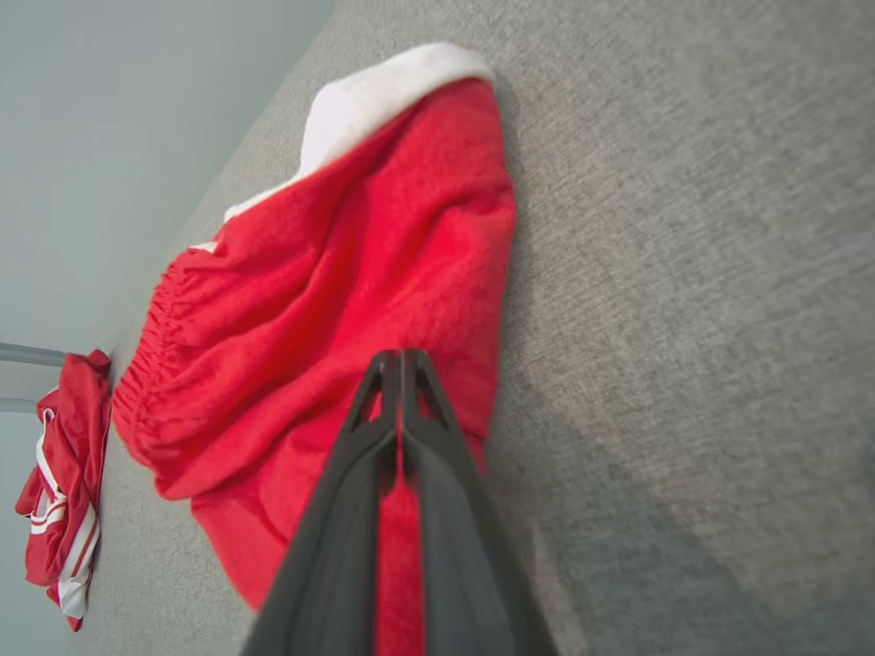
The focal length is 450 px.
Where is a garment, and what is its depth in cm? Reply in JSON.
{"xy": [57, 502], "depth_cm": 36.7}
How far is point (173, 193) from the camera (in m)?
0.66
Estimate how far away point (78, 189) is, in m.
0.61
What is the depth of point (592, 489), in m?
0.10
